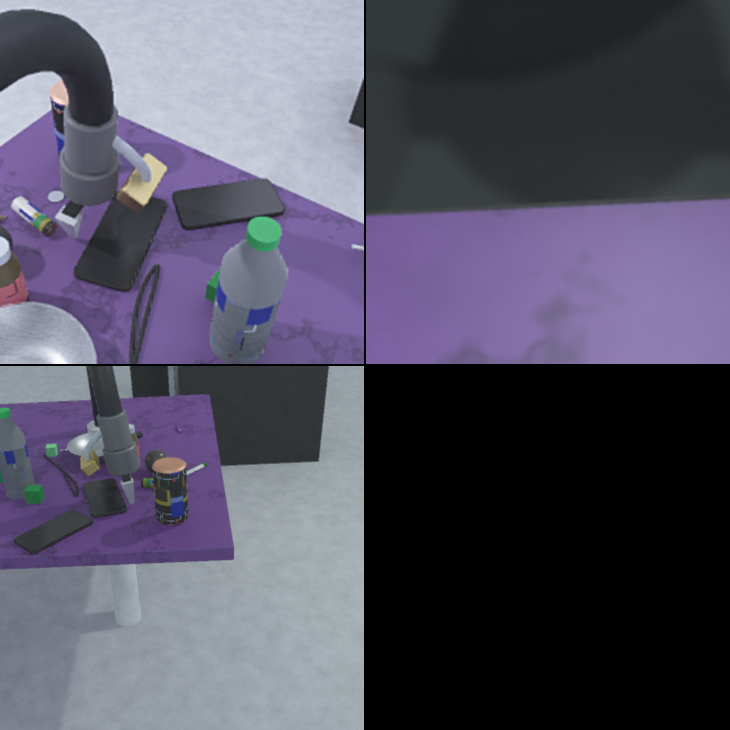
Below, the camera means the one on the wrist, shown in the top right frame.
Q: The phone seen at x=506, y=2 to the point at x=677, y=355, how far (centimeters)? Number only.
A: 7.4
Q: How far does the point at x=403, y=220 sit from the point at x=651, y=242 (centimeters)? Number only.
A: 4.1
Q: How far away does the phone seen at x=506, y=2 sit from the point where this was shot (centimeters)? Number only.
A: 7.6
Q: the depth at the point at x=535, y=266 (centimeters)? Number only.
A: 10.8
